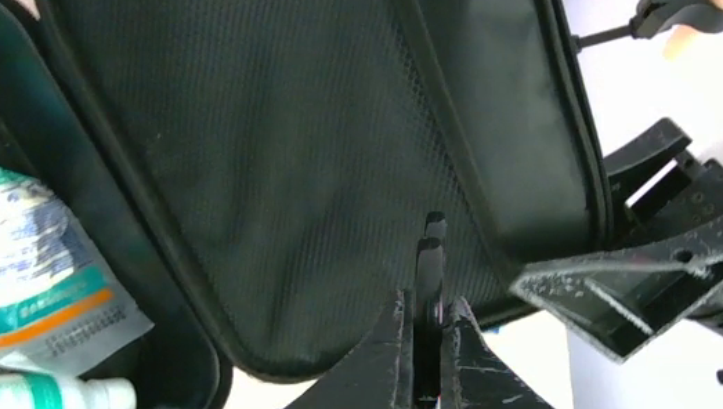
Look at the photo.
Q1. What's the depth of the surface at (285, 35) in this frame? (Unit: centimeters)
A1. 27.4 cm.

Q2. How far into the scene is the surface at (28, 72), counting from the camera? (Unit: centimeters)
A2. It's roughly 31.3 cm from the lens.

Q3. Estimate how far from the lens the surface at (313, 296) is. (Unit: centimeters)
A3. Roughly 32.1 cm.

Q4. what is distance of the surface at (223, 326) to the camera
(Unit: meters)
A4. 0.330 m from the camera.

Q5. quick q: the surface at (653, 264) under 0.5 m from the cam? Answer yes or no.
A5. Yes

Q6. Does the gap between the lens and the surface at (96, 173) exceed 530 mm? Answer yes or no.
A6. No

